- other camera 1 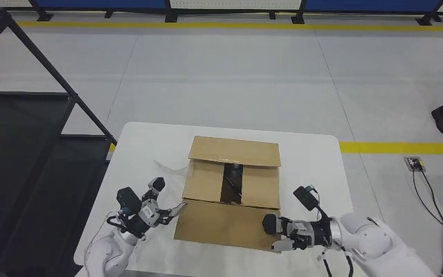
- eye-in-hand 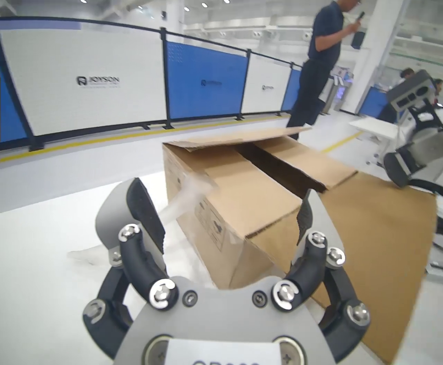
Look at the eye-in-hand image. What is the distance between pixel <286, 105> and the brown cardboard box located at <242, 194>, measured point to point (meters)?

About 4.72 m

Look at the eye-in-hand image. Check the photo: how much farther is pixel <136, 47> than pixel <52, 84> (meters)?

About 0.33 m

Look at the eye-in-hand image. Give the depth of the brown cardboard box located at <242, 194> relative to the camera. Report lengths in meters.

About 0.20 m

